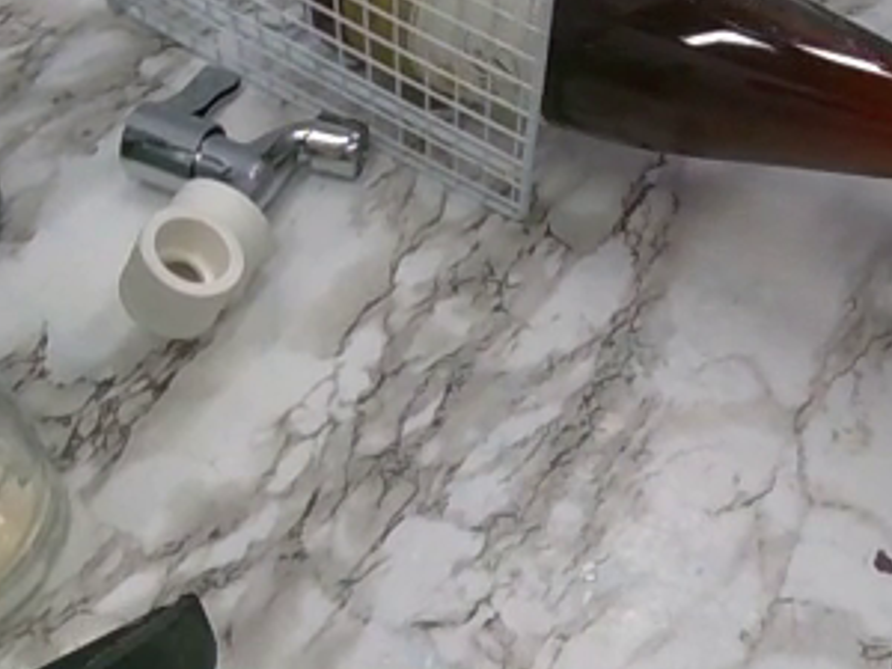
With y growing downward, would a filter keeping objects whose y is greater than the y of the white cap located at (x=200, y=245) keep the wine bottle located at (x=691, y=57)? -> no
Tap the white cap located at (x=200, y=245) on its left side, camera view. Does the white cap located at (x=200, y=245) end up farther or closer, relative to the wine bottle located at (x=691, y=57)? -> closer
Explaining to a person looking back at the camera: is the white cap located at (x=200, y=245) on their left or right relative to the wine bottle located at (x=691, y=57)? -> right
